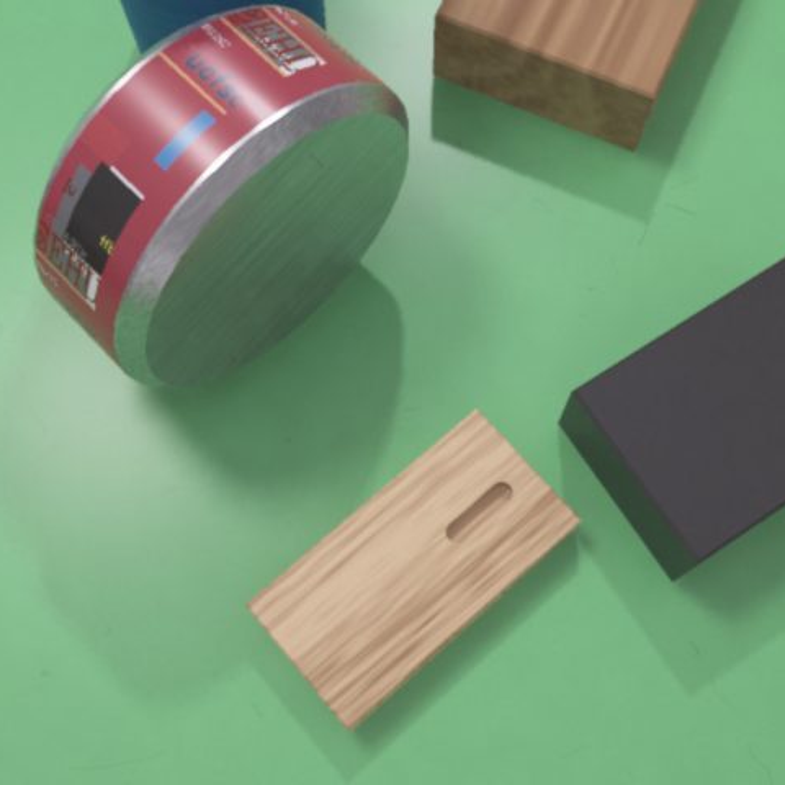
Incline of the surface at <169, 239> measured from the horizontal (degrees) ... 51
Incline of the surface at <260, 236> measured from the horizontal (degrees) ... 90
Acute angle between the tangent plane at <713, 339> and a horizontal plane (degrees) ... 0
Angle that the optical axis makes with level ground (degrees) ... 71
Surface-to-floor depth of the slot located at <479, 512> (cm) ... 0.3
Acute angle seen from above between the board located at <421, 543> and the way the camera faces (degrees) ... 52
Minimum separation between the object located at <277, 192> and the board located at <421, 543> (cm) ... 4.6
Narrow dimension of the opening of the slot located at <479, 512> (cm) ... 0.5
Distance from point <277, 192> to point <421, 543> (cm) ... 8.8
